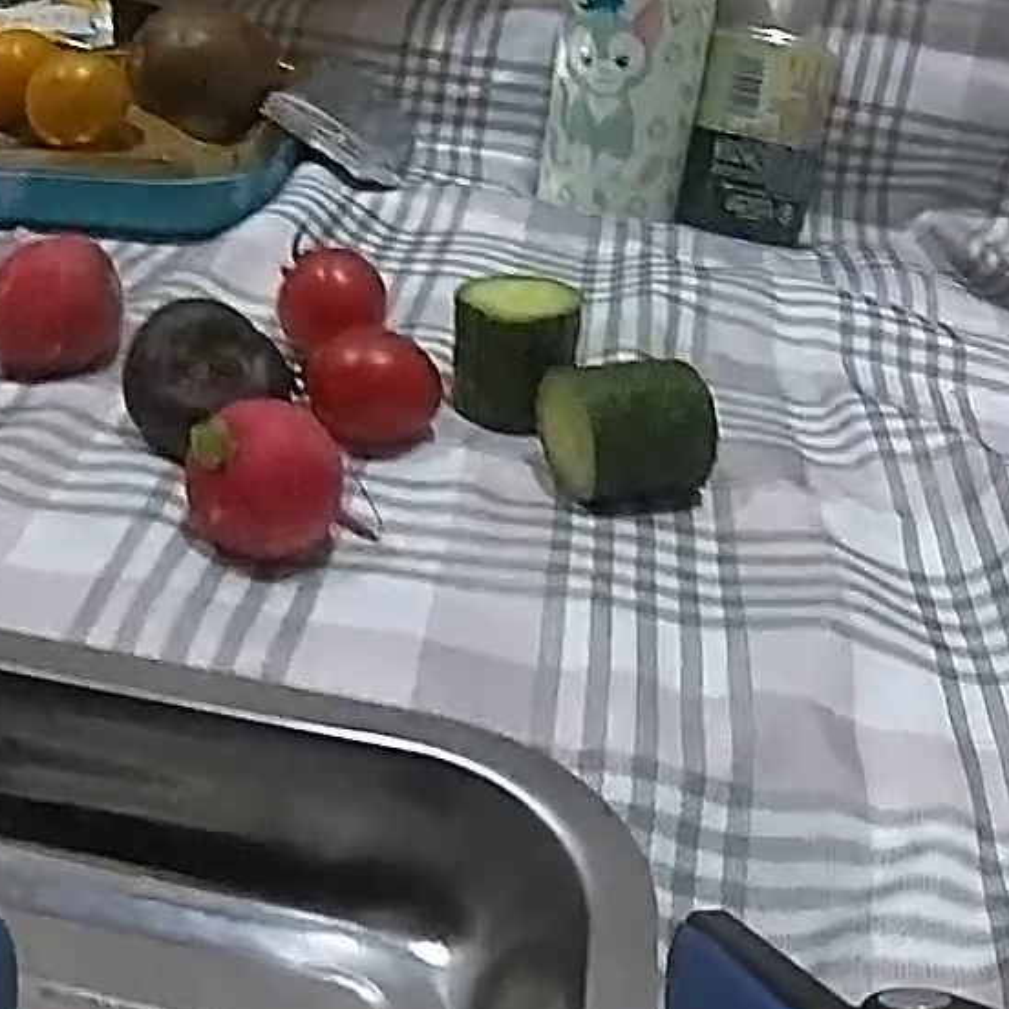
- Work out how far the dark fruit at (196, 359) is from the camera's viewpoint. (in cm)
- Approximately 35 cm.
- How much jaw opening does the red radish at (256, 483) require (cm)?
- 4 cm, roughly.
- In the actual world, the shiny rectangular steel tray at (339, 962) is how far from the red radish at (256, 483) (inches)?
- Somewhere around 4 in.
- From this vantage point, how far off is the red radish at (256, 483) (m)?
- About 0.31 m from the camera.
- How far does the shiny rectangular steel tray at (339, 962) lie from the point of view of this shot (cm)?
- Maybe 24 cm.
